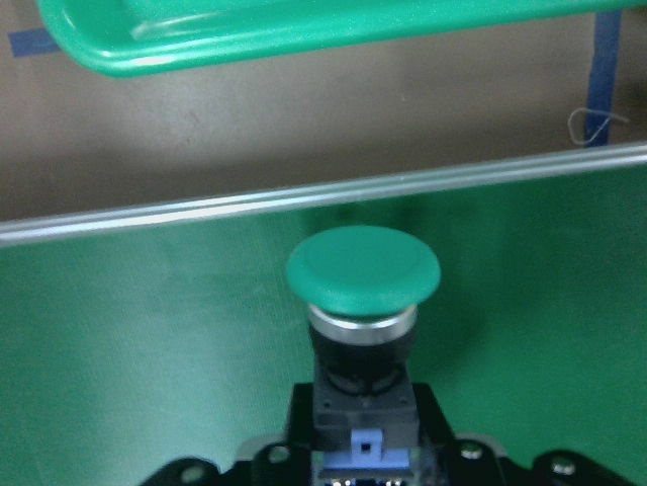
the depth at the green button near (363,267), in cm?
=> Roughly 13.2 cm.
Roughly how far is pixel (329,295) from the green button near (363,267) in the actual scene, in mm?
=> Roughly 13 mm.
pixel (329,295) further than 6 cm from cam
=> Yes.
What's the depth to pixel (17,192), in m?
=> Roughly 0.226 m.
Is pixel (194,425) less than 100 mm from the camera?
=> No.
